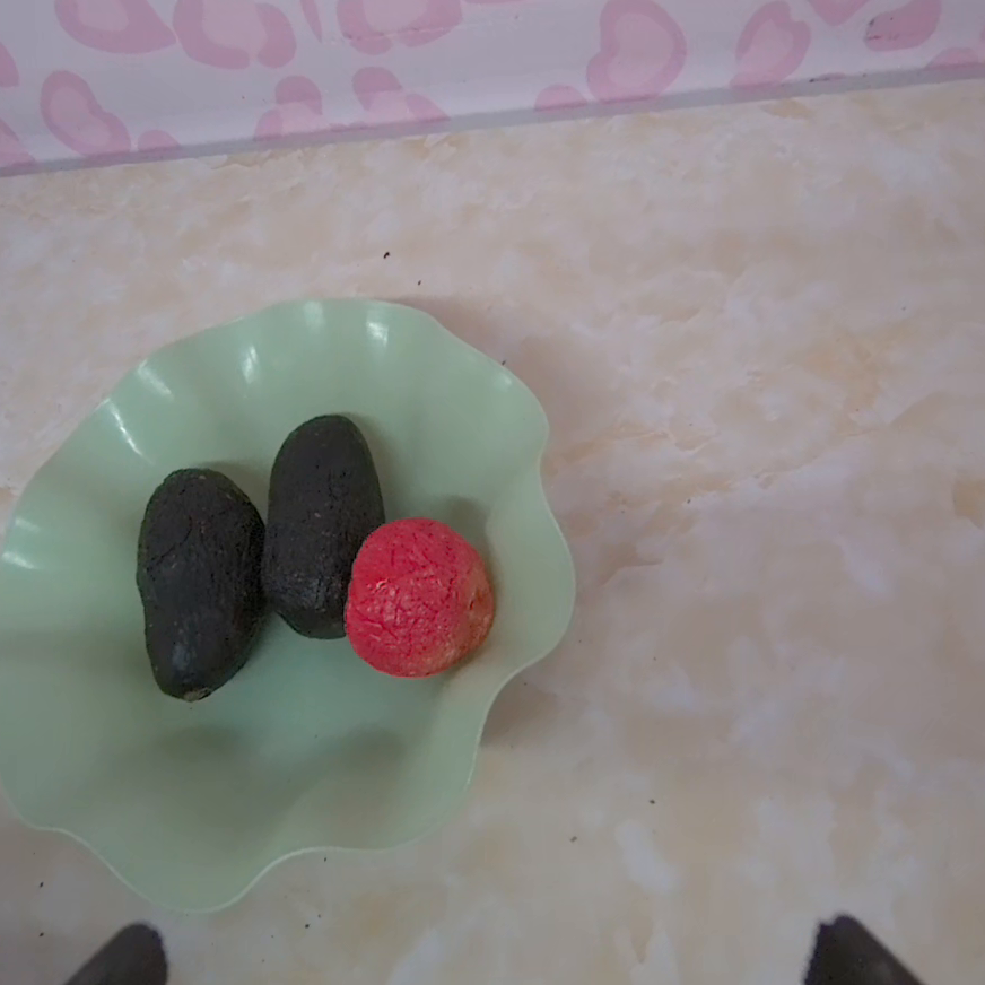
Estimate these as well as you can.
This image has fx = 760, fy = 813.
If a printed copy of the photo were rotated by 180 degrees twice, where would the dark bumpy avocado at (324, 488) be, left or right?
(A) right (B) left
(B)
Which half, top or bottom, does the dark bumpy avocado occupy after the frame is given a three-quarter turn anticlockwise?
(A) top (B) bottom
(A)
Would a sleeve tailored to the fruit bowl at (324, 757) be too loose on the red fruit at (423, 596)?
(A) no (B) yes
(B)
